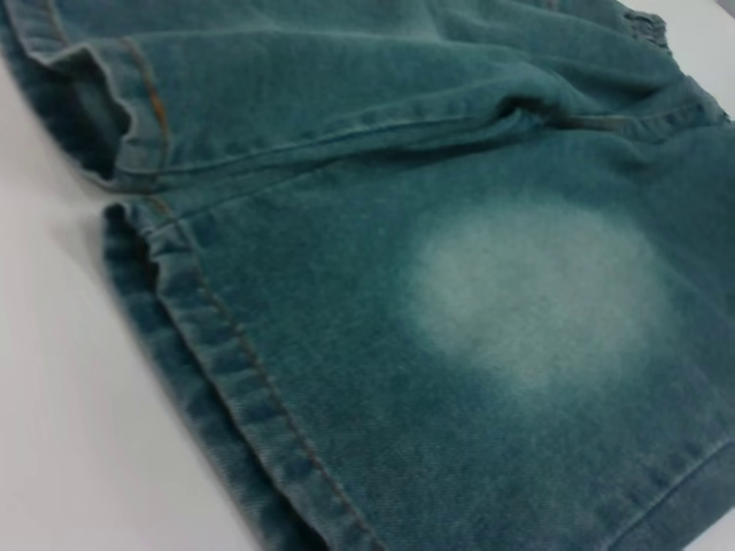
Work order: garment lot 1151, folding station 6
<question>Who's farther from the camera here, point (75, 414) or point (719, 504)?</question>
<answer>point (719, 504)</answer>
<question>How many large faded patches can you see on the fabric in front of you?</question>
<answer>One</answer>
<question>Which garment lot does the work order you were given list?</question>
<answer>The work order lists garment lot 1151.</answer>
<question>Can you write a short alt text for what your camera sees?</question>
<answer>Blue-green denim shorts with a pale faded patch lie on a white surface.</answer>
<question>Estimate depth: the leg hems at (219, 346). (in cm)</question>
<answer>about 21cm</answer>
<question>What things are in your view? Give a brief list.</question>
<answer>Denim shorts, a white surface</answer>
